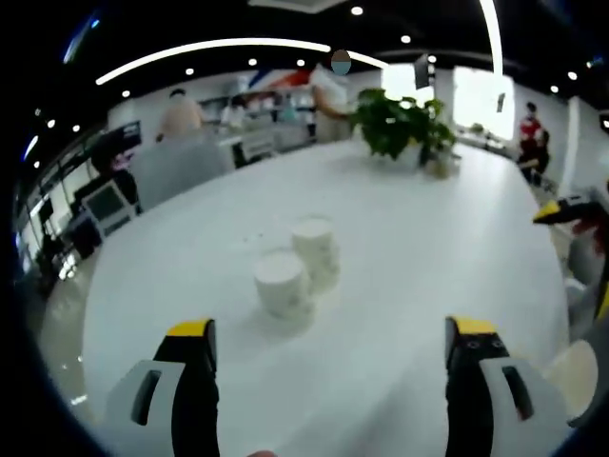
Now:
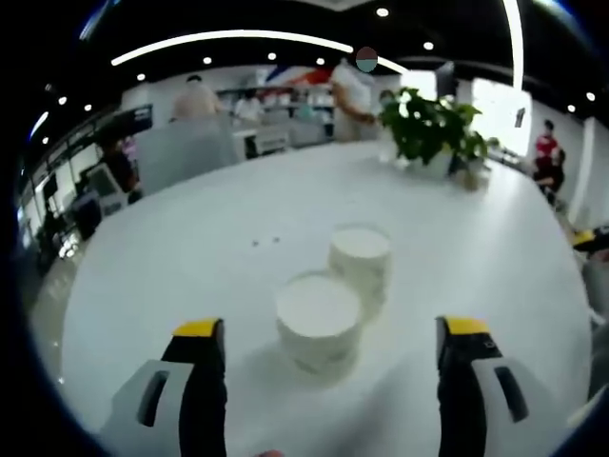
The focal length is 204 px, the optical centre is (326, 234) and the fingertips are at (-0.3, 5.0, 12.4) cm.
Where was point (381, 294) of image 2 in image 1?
[331, 265]
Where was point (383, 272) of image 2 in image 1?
[328, 248]
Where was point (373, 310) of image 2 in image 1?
[328, 279]
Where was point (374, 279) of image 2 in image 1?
[323, 253]
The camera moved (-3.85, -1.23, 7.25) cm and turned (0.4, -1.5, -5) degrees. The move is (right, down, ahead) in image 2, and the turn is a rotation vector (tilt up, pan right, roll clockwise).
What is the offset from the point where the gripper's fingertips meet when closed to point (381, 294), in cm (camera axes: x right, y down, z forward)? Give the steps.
Match in image 1: (331, 265)
Lens distortion: small
Without the rotation = (331, 265) rotated by (-0.4, 1.5, 5) degrees = (334, 267)
Shift in x = 334 - 381 = -47 px
Pixels from centre = 334 - 326 = 8 px
Depth = (focal length * move right - pixels from centre * move ahead) / shift = (204 * (-3.85) - 8 * 7.25) / (-47) = (-785.4 - 58) / (-47) = -843.4 / (-47) = 17.9 cm
Right of the camera ~ 5.1 cm
Down from the camera ~ 5.6 cm
Offset = (right, down, depth) - fingertips = (5.1, 5.6, 17.9) - (-0.3, 5.0, 12.4) = (5.4, 0.6, 5.5) cm
Between the fingers? no
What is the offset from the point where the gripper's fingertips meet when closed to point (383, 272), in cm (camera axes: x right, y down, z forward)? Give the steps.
Match in image 1: (328, 248)
Lens distortion: small
Without the rotation = (328, 248) rotated by (-0.4, 1.5, 5) degrees = (332, 250)
Shift in x = 332 - 383 = -51 px
Pixels from centre = 332 - 326 = 6 px
Depth = (focal length * move right - pixels from centre * move ahead) / shift = (204 * (-3.85) - 6 * 7.25) / (-51) = (-785.4 - 43.5) / (-51) = -828.9 / (-51) = 16.3 cm
Right of the camera ~ 4.7 cm
Down from the camera ~ 3.2 cm
Offset = (right, down, depth) - fingertips = (4.7, 3.2, 16.3) - (-0.3, 5.0, 12.4) = (5.0, -1.8, 3.9) cm
Between the fingers? no
